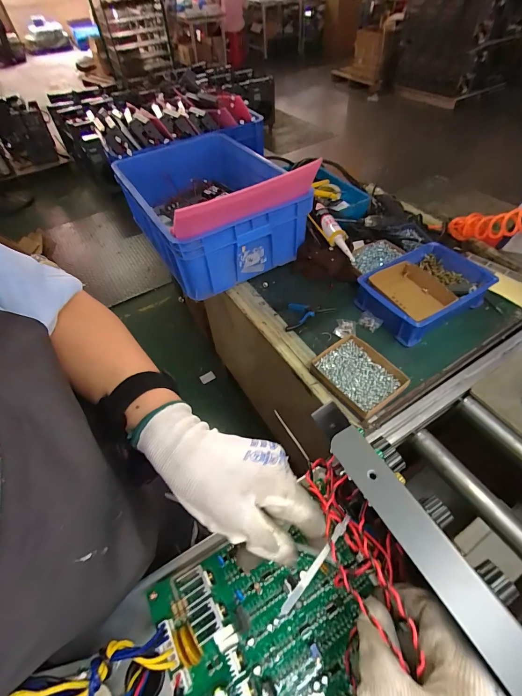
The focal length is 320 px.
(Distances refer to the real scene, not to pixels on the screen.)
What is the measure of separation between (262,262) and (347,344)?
37.5 centimetres

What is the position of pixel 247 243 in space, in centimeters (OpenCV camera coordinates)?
(-3.7, -28.2, 86.5)

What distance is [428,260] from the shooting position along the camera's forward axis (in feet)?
3.03

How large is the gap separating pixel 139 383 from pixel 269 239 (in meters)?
0.72

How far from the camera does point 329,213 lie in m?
0.98

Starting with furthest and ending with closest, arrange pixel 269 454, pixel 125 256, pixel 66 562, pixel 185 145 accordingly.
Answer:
pixel 125 256 > pixel 185 145 > pixel 269 454 > pixel 66 562

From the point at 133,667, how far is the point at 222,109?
55.86 inches

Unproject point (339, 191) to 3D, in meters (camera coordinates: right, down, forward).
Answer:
(0.278, -0.554, 1.132)

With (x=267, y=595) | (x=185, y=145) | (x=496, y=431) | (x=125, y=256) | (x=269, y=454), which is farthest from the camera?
(x=125, y=256)

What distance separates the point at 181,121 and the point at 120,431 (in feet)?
4.02

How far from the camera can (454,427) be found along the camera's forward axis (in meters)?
0.87

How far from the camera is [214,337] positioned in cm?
132.9

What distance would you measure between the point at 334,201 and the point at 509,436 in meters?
0.84

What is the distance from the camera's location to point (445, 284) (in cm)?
87.0

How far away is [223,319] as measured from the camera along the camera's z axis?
112.4 cm

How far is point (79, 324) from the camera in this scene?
291mm

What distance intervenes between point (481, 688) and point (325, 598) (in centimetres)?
12.7

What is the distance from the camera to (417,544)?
0.19 m

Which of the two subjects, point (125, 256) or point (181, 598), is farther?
point (125, 256)

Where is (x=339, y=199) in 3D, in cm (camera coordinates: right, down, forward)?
(26.6, -49.9, 108.1)

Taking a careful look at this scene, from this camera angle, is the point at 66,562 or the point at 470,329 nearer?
the point at 66,562

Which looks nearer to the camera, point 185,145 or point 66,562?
point 66,562

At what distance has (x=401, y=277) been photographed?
87.3cm
